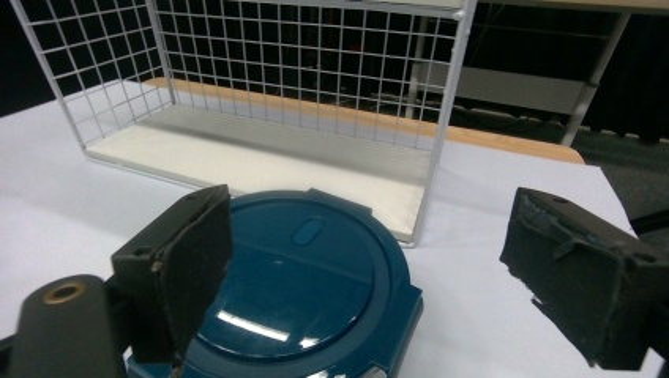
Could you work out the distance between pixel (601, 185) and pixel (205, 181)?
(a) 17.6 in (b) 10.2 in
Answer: (a) 17.6 in
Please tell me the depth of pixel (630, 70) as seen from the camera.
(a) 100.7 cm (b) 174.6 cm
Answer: (b) 174.6 cm
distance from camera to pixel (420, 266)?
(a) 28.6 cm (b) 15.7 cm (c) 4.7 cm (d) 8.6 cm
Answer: (a) 28.6 cm
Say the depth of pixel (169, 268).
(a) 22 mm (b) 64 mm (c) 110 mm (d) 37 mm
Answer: (b) 64 mm
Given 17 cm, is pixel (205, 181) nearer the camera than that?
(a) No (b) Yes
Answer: (a) No
